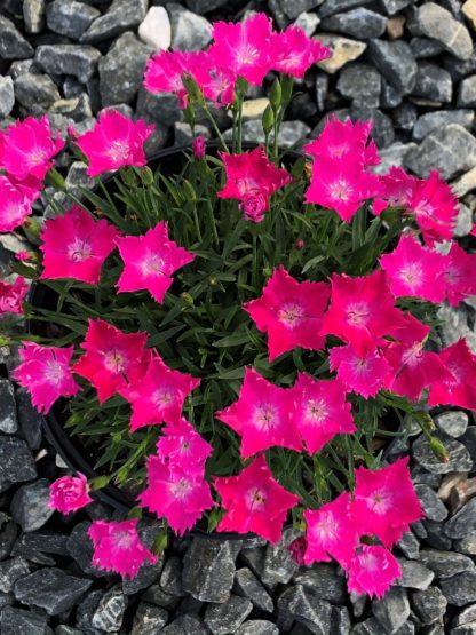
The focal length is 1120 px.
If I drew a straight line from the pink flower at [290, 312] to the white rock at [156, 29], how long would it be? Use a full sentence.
The pink flower at [290, 312] and the white rock at [156, 29] sit about 28.5cm from each other.
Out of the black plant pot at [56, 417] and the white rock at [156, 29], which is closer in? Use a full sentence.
Looking at the black plant pot at [56, 417] and the white rock at [156, 29], what sits nearer the lens is the black plant pot.
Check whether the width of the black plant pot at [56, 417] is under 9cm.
nope
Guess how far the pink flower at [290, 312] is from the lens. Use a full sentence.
The pink flower at [290, 312] lies at roughly 44.0cm from the camera.
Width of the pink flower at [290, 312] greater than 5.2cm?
nope
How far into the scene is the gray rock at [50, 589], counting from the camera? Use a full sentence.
Looking through the camera, the gray rock at [50, 589] is about 58.0cm away.
